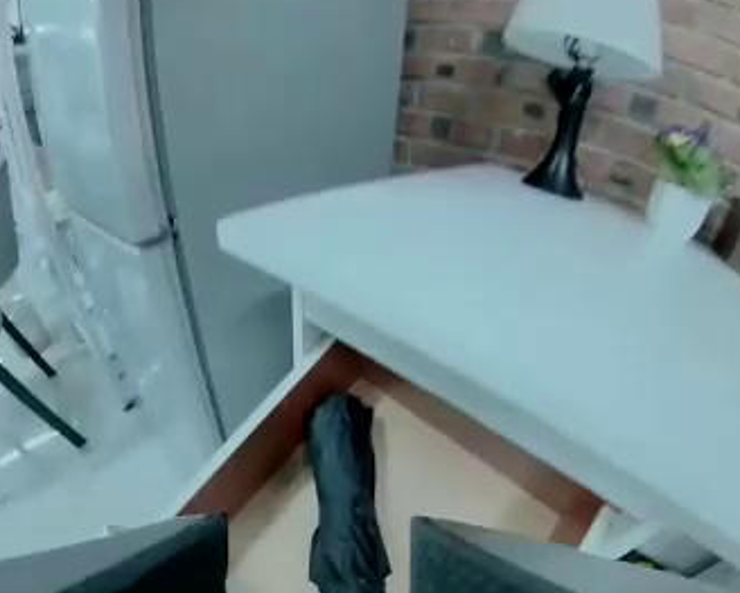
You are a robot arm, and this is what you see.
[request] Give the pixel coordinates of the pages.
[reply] no pages in view
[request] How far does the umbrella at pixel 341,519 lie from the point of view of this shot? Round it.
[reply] around 0.27 m
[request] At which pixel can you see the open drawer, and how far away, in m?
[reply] 265,438, 0.31 m
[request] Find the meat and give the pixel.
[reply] meat not visible
